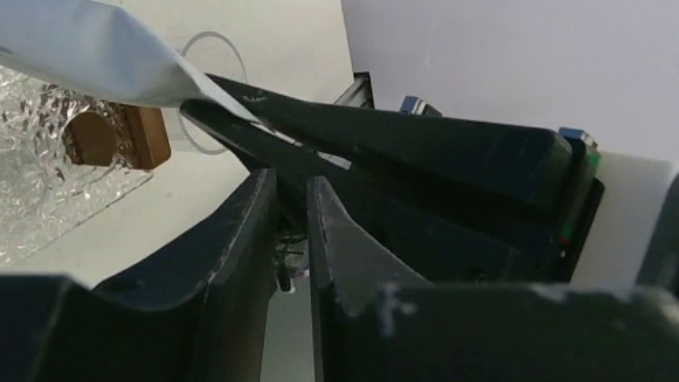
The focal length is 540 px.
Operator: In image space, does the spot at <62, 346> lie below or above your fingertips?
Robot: Below
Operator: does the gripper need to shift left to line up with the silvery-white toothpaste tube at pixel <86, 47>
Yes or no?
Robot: Yes
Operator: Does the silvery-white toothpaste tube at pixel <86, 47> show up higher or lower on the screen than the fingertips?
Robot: Higher
